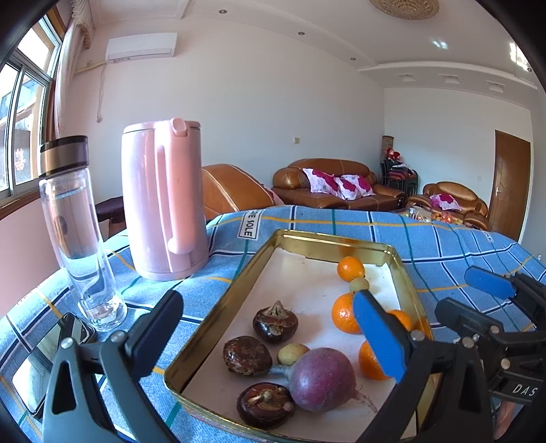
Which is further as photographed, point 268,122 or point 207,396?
point 268,122

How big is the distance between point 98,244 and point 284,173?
256.2cm

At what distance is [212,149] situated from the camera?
2.22 metres

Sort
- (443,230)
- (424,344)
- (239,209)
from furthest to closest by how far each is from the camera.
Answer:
(239,209) > (443,230) > (424,344)

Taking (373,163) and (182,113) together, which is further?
(373,163)

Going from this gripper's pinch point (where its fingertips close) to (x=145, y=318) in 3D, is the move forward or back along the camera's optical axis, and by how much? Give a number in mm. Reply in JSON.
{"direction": "back", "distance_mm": 57}

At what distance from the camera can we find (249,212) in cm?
41.0

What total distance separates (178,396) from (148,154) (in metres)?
0.26

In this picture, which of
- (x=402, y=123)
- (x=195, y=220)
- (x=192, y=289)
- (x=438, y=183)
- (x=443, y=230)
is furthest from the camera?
(x=402, y=123)

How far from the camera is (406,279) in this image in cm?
21.0

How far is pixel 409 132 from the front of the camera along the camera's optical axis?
3.19m

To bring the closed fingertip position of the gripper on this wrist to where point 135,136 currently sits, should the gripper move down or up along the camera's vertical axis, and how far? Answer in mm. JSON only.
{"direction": "up", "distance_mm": 158}

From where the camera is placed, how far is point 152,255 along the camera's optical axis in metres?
0.27

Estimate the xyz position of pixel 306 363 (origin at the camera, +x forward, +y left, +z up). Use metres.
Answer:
(0.115, -0.026, -0.085)

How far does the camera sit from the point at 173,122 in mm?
178

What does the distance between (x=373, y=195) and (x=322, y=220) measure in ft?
9.43

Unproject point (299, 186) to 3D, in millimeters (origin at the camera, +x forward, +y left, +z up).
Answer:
(2472, -390, 564)

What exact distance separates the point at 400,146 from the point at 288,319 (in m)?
4.71

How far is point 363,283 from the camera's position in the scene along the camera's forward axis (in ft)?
0.80

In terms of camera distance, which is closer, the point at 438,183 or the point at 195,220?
the point at 195,220

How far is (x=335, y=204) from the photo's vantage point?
2.11m

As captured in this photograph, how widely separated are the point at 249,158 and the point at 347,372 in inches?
102.78

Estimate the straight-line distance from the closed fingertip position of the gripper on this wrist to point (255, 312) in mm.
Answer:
107

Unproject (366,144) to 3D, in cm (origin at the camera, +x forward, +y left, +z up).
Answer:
(348.9, -195.2, 173.1)

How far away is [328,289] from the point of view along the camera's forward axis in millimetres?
264

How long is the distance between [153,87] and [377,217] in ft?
7.96

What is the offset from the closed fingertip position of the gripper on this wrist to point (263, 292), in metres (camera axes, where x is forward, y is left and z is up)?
(0.123, 0.004, -0.040)
